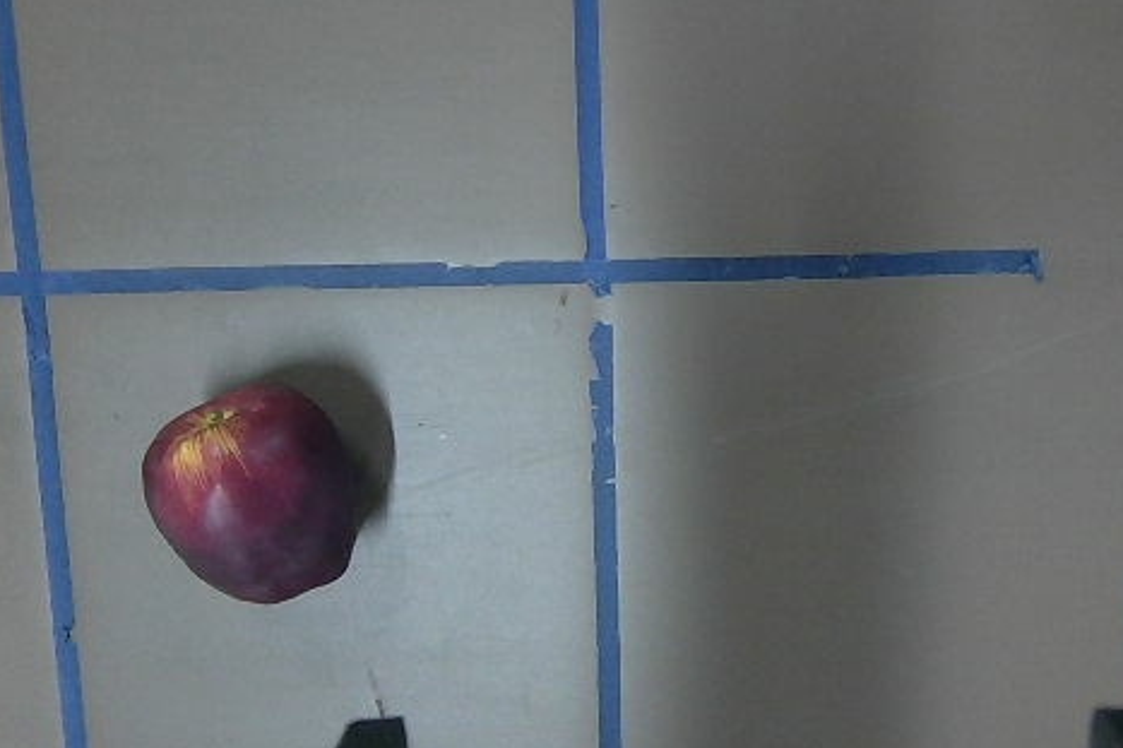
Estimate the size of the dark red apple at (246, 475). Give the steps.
Actual span ≈ 8.3 cm
Opposite edges: (209, 400), (304, 590)
Span in the image = √((304 - 209)² + (590 - 400)²) = 212 px
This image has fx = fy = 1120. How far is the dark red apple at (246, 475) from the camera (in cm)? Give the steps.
Distance from the camera = focal length × actual span / span in the image = 1120 × 8.3 / 212 = 43.8 cm
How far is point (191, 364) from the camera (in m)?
0.47
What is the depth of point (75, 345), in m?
0.47
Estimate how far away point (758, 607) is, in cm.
49.8
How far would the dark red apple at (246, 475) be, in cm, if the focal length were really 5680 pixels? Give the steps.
Distance from the camera = focal length × actual span / span in the image = 5680 × 8.3 / 212 = 222.4 cm
